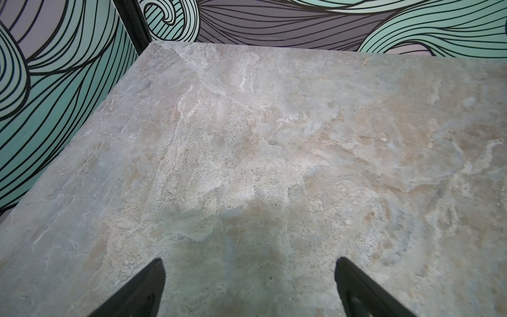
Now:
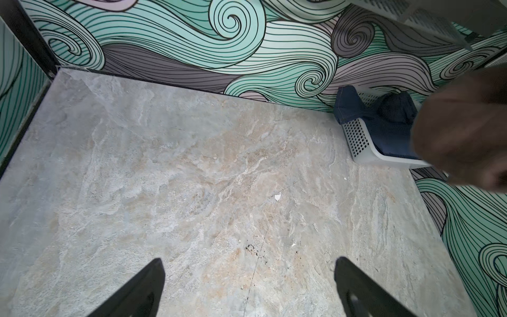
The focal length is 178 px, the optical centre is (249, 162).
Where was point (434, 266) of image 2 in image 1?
out of view
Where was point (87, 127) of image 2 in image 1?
[173, 95]
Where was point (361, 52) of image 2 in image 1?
out of view
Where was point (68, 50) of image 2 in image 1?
[162, 18]
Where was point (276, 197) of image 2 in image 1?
out of view
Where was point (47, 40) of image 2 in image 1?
[142, 8]
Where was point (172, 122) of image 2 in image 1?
[290, 87]
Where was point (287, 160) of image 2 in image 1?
out of view
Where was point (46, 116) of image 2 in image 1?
[128, 85]
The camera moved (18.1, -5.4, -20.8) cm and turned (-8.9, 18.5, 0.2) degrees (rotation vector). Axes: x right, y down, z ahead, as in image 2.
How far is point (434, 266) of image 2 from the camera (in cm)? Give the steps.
In image 1: out of view, so can't triangulate
Estimated depth ~ 51.8 cm
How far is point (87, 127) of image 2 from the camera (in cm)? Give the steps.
In image 1: (173, 95)
Lens distortion: small
With the camera's turn undone = (173, 95) rotated by (8.9, -18.5, -0.2) degrees = (78, 40)
Shift in y = 40 - 127 = -87 px
Pixels from centre = 40 - 162 = -122 px
Depth = (focal length * move down - pixels from centre * move ahead) / shift = (178 * (-5.4) - (-122) * (-20.8)) / (-87) = (-961.2 - 2537.6) / (-87) = -3498.8 / (-87) = 40.2 cm
